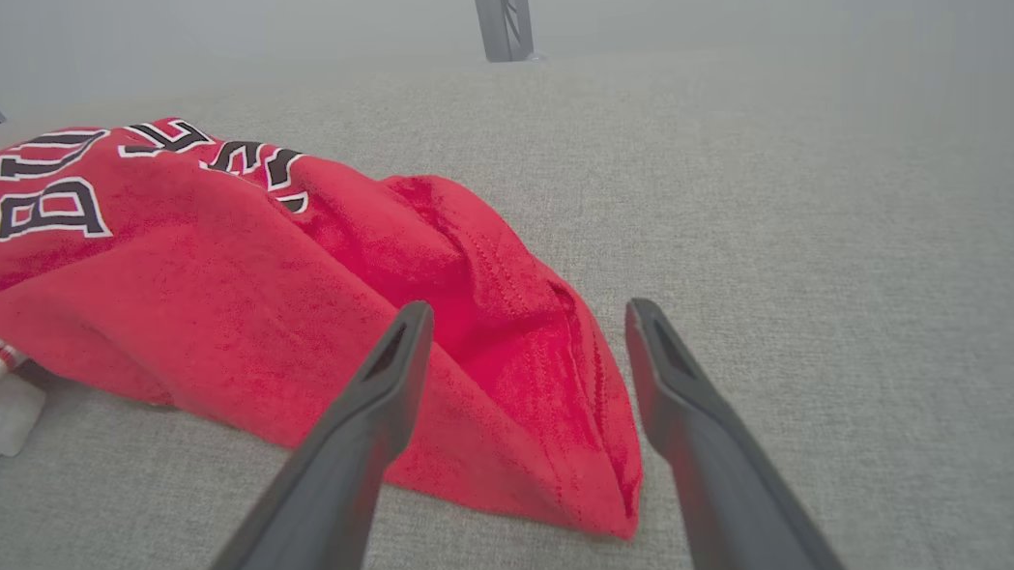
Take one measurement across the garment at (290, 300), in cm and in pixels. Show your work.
Physical span ≈ 11.0 cm
Opposite edges: (250, 432), (334, 161)
Span in the image = √((334 - 250)² + (432 - 161)²) = 284 px
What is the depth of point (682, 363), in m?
0.087
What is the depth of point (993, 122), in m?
0.250
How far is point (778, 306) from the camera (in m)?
0.183
